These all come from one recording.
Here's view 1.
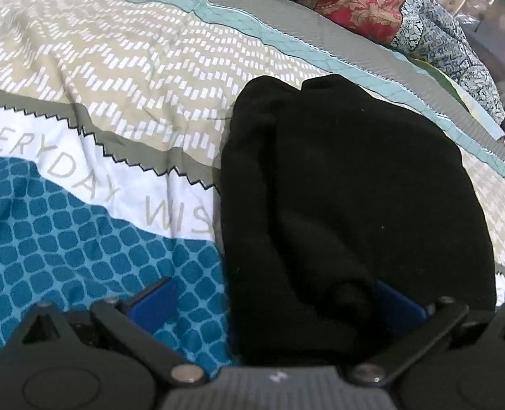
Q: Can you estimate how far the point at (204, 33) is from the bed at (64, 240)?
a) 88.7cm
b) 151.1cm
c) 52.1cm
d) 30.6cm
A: d
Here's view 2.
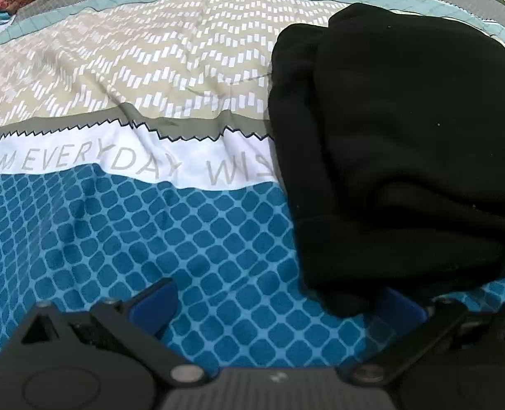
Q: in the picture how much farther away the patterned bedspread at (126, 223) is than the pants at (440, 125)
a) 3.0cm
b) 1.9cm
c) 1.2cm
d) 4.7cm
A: a
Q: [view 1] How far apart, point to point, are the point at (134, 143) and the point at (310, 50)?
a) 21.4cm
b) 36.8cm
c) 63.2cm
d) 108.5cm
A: b
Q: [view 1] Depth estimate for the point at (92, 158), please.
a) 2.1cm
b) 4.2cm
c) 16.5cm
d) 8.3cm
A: c
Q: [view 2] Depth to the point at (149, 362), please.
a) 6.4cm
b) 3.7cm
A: a
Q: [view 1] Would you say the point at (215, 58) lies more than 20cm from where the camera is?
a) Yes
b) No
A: a
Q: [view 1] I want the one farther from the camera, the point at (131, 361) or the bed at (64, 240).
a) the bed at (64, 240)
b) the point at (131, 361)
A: a
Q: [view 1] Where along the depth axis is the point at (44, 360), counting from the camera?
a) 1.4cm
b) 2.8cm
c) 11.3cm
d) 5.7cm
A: d
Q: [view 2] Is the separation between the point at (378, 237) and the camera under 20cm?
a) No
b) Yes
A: b
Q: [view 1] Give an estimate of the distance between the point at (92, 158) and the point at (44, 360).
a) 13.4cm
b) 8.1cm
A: a
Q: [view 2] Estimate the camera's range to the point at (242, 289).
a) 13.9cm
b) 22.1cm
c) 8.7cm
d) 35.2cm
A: a
